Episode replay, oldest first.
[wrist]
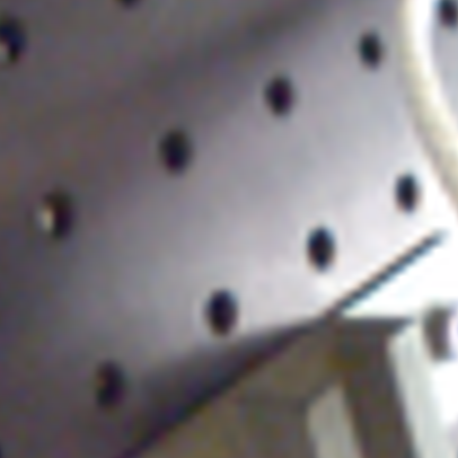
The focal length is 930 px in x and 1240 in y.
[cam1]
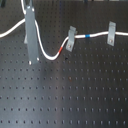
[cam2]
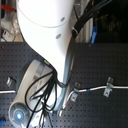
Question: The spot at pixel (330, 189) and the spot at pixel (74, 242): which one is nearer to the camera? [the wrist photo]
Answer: spot at pixel (74, 242)

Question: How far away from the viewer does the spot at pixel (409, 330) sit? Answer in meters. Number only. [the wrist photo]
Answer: 0.160

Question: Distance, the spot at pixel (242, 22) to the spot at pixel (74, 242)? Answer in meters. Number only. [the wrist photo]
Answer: 0.047

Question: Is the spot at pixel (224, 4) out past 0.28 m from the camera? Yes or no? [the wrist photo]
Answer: No

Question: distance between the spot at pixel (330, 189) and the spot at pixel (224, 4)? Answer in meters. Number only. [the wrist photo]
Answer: 0.036

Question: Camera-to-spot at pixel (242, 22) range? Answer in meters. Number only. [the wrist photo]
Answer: 0.180

